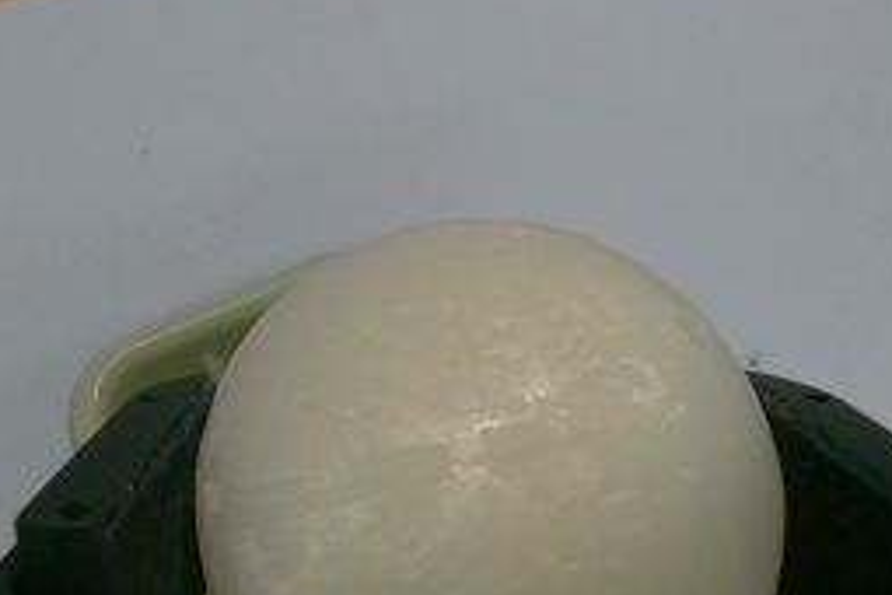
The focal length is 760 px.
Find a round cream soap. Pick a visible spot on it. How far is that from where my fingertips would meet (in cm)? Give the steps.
Where the fingertips would meet: pixel (460, 428), depth ~ 11.4 cm
Round cream soap: pixel (491, 477), depth ~ 7.1 cm
Forward = object depth - fingertip depth = 7.1 - 11.4 = -4.3 cm
Right of the fingertips ~ -0.1 cm
Down from the fingertips ~ 0.2 cm
Straight-line distance = sqrt(forward**2 + right**2 + down**2) = sqrt((-4.3)**2 + (-0.1)**2 + 0.2**2) = 4.3 cm
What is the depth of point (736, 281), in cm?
21.8
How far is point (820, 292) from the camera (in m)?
0.22
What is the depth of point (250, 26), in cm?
26.4
